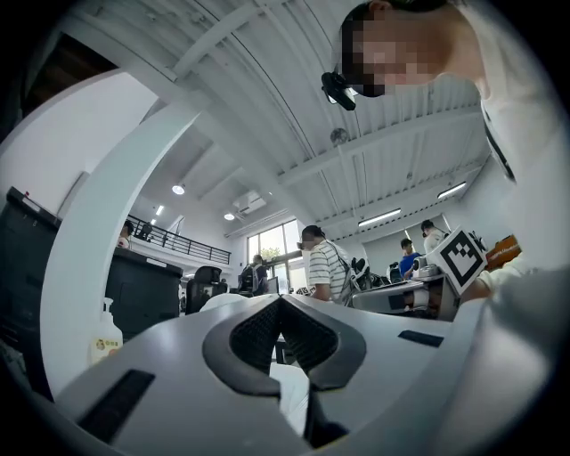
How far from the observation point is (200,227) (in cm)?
612.6

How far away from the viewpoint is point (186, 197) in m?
5.518

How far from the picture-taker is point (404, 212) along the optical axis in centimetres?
373.5

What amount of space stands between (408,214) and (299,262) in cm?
455.5

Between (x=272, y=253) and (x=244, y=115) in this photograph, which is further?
(x=272, y=253)

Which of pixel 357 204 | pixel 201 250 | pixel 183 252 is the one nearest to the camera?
pixel 357 204

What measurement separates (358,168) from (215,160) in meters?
4.952

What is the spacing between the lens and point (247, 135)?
148.2 cm

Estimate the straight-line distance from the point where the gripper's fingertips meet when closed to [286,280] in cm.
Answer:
561.0

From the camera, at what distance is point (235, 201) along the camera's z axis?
6231mm

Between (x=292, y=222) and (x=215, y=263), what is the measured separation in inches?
171.80

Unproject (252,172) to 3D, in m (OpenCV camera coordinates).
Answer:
(-0.438, -0.776, 1.758)

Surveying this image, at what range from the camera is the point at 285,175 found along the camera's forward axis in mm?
2093

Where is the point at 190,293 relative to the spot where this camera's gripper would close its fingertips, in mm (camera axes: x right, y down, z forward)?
(-845, 529, 877)

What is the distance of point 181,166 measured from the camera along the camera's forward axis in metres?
4.604

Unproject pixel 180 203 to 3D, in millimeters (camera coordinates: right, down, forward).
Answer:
(-4783, -1143, 5258)

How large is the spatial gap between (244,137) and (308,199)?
177.7 cm

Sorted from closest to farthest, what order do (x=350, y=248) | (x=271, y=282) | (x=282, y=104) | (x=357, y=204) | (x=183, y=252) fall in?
(x=282, y=104) < (x=271, y=282) < (x=357, y=204) < (x=350, y=248) < (x=183, y=252)

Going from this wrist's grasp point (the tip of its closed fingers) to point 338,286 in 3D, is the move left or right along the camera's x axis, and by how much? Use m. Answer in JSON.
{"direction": "right", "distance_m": 0.348}

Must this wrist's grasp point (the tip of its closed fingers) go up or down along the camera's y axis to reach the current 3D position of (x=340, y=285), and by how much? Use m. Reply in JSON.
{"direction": "down", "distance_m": 0.320}

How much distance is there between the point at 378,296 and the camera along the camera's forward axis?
0.446 ft

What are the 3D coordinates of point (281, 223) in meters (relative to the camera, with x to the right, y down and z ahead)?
(-0.110, -0.202, 6.382)

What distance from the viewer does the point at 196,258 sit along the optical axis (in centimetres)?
551.5

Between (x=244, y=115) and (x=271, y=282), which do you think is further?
(x=271, y=282)

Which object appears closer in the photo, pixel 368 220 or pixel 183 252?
pixel 368 220

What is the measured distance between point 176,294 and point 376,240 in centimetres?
557.5

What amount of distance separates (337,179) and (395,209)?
2.129 m
